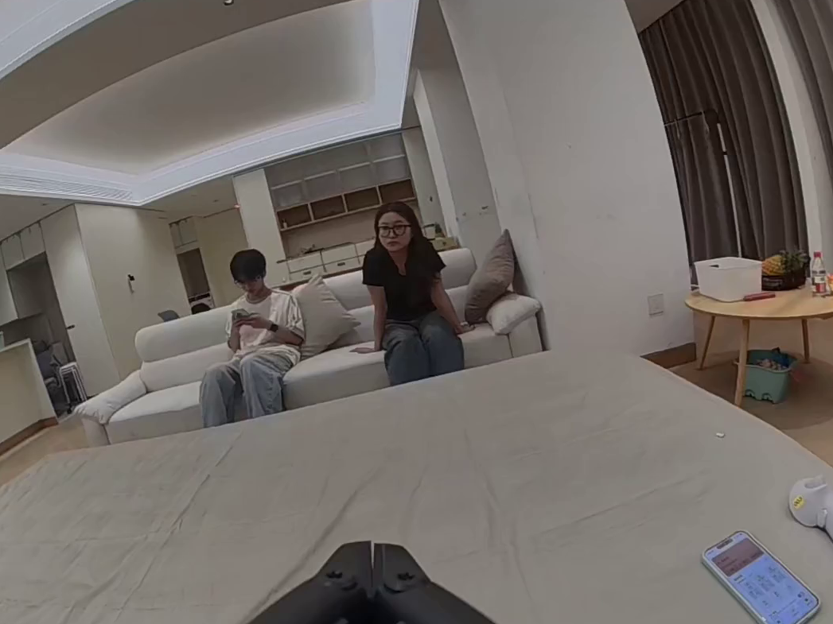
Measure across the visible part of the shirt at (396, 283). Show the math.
Real size ≈ 33.9 cm
Opposite edges: (362, 281), (431, 286)
Size in pixels = sqrt((431 - 362)^2 + (286 - 281)^2) = 69 px
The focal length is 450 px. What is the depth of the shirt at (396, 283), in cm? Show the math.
Distance from the camera = focal length * real size / size in pixels = 450 * 33.9 / 69 = 221.1 cm
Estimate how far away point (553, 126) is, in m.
1.730
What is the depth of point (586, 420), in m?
0.784
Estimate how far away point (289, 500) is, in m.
0.780
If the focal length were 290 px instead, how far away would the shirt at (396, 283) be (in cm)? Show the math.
Distance from the camera = focal length * real size / size in pixels = 290 * 33.9 / 69 = 142.5 cm
